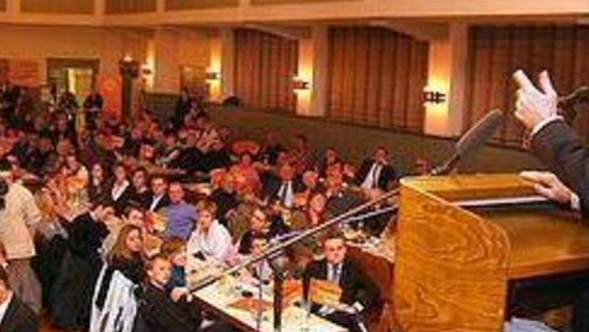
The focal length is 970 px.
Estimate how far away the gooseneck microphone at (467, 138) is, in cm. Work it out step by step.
Edges: (434, 175), (500, 109)
True span across the view ≈ 26.0 cm
Span in pixels = √((500 − 434)² + (175 − 109)²) = 93 px
Depth = focal length × true span ÷ span in pixels = 970 × 26.0 ÷ 93 = 271.2 cm
